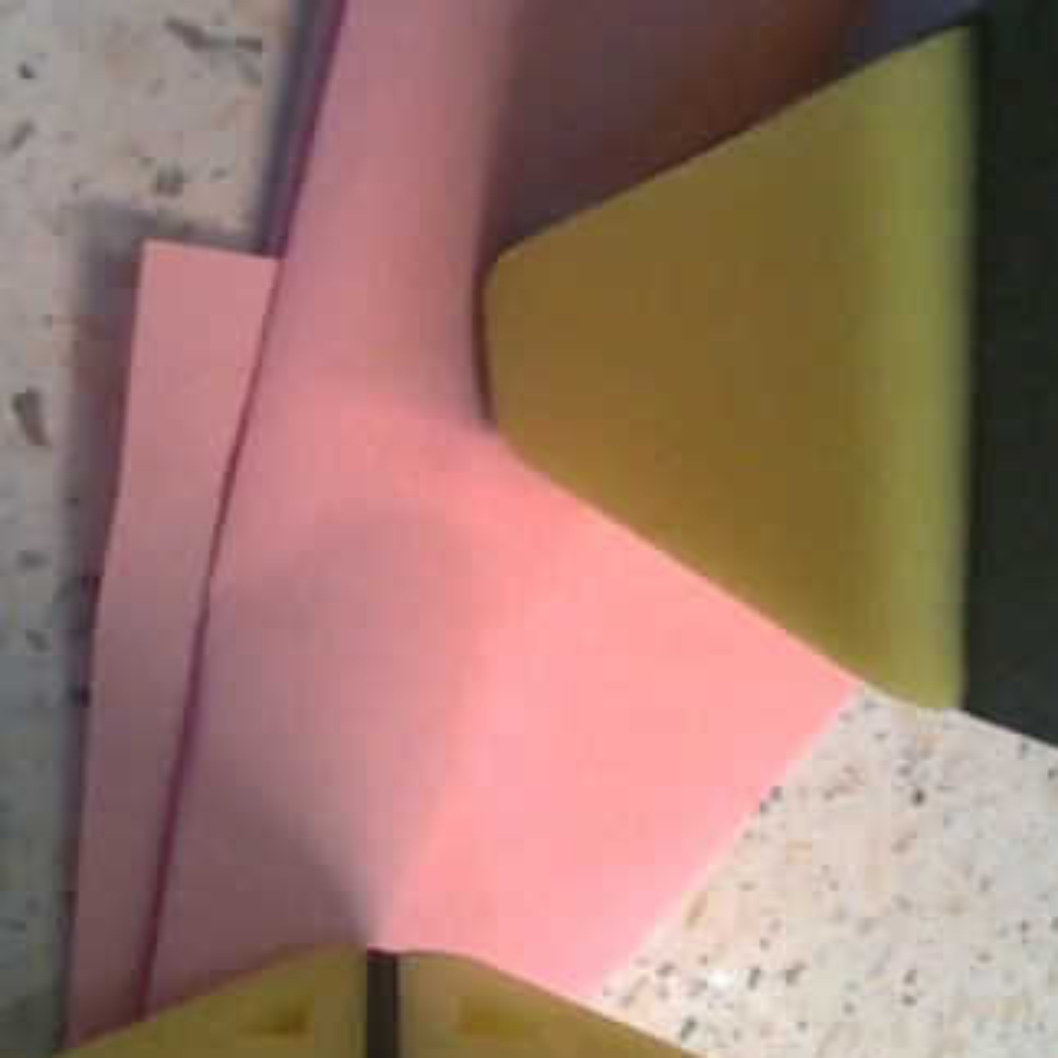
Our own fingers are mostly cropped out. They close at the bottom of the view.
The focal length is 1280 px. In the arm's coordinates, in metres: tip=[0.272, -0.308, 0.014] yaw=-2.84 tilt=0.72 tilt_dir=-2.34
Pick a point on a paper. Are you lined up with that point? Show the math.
Paper: pixel (479, 732)
Where the gripper would land if lowered vertically: (346, 990)
Error right in the picture ≈ 0.012 m
Error up in the picture ≈ 0.019 m
Picture right, in the arm's axes = (cos(yaw), sin(yaw)) = (cos(-2.84), sin(-2.84)) = (-0.955, -0.297)
Picture up, in the arm's axes = (-sin(yaw), cos(yaw)) = (0.297, -0.955)
Move = error right * picture right + error up * picture up = 0.012 * (-0.955, -0.297) + 0.019 * (0.297, -0.955) = (-0.006, -0.022) m
New position = tip + move = (0.272, -0.308) + (-0.006, -0.022) = (0.266, -0.330) m
Length of the move = sqrt((-0.006)^2 + (-0.022)^2) = 0.023 m
Lined up (within 0.02 m)? 0.023 >= 0.02, so no
